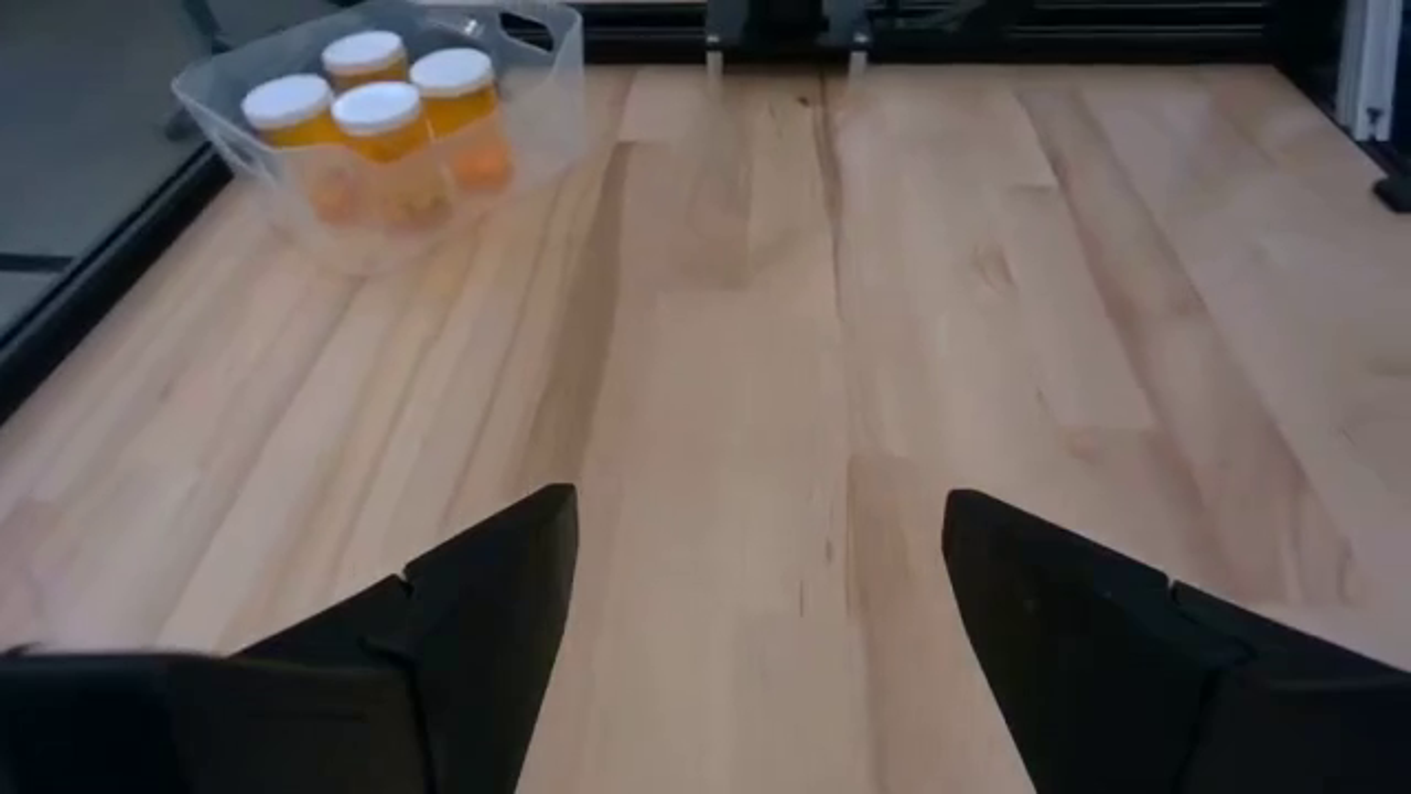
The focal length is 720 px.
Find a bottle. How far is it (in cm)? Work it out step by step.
Location: (453, 76)
Endpoints: (444, 49), (490, 187)
Span in the image = sqrt((490 - 444)**2 + (187 - 49)**2) = 145 px
True span ~ 8.3 cm
Distance from the camera = focal length * true span / span in the image = 720 * 8.3 / 145 = 41.2 cm
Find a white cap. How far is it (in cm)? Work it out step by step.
Location: (287, 100)
Endpoints: (246, 114), (330, 86)
Span in the image = sqrt((330 - 246)**2 + (114 - 86)**2) = 89 px
True span ~ 4.5 cm
Distance from the camera = focal length * true span / span in the image = 720 * 4.5 / 89 = 36.4 cm
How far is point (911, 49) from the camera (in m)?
0.53
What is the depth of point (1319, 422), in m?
0.31
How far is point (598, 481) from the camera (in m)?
0.30
